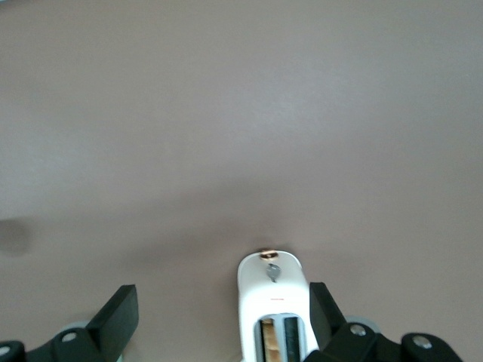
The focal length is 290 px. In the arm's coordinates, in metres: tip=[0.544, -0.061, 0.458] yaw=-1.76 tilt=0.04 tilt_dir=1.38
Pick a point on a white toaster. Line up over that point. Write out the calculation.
White toaster: at (272, 305)
Going straight down, the gripper lands at: (245, 184)
Gap right in the picture ≈ 0.045 m
Gap up in the picture ≈ -0.178 m
Picture right, in the arm's axes = (cos(yaw), sin(yaw)) = (cos(-1.76), sin(-1.76)) = (-0.188, -0.982)
Picture up, in the arm's axes = (-sin(yaw), cos(yaw)) = (0.982, -0.188)
Move = gap right * picture right + gap up * picture up = 0.045 * (-0.188, -0.982) + (-0.178) * (0.982, -0.188) = (-0.183, -0.011) m
Goal = tip + move = (0.544, -0.061) + (-0.183, -0.011) = (0.361, -0.072) m
Length of the move = sqrt((-0.183)^2 + (-0.011)^2) = 0.183 m
Lined up before the move (within 0.02 m)? 0.183 >= 0.02, so no
